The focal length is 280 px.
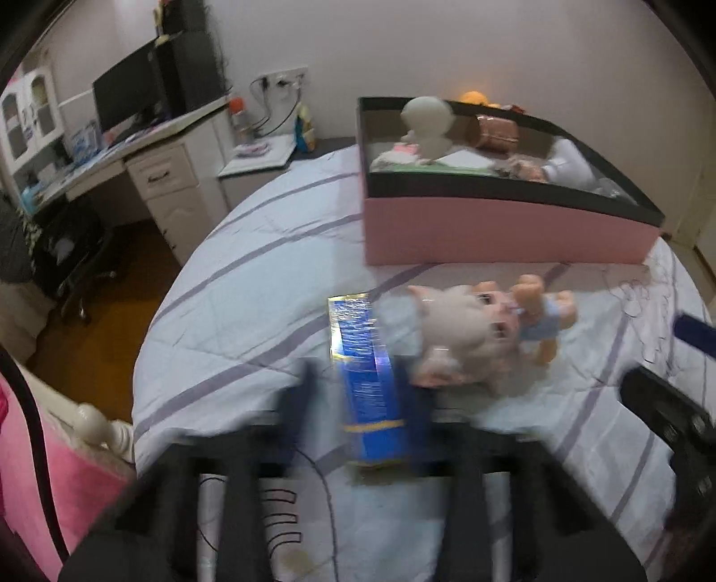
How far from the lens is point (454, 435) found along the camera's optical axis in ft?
0.228

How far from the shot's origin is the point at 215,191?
0.932 m

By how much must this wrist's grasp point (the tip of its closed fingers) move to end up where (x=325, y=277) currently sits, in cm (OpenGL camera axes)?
(-1.4, 4.4, -1.8)

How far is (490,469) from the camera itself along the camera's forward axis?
0.059 metres

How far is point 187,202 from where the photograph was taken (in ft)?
2.796

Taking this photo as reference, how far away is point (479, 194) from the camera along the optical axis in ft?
0.399

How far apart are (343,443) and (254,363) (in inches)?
2.09

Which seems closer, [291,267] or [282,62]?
[291,267]

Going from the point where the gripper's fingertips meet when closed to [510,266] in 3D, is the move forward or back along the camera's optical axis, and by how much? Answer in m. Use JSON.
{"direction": "forward", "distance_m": 0.021}

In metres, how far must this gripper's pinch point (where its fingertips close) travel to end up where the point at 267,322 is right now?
0.046

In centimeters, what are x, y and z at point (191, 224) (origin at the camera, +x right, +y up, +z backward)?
(-63.4, 27.8, -93.5)

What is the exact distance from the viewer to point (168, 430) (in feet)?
0.309

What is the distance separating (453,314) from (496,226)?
0.245ft

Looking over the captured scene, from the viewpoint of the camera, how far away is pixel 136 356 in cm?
89.5

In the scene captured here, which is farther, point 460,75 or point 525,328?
point 460,75

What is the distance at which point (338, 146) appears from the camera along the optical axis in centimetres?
106.3

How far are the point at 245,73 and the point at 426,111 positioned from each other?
120.8 centimetres

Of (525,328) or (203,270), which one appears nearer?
(525,328)

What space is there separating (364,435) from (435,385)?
0.101 ft

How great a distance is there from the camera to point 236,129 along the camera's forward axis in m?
0.988

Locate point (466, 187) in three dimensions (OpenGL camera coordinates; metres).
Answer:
(0.056, 0.053, -0.120)

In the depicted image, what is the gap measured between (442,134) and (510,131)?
0.113 m

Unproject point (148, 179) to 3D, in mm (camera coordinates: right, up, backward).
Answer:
(-743, 421, -740)

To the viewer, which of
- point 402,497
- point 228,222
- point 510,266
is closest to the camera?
point 402,497

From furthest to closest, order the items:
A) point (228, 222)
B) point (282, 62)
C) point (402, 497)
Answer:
point (282, 62), point (228, 222), point (402, 497)

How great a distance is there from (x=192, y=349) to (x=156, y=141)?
3.117ft

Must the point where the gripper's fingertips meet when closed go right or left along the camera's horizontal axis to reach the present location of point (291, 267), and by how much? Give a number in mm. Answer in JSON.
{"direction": "left", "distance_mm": 34}
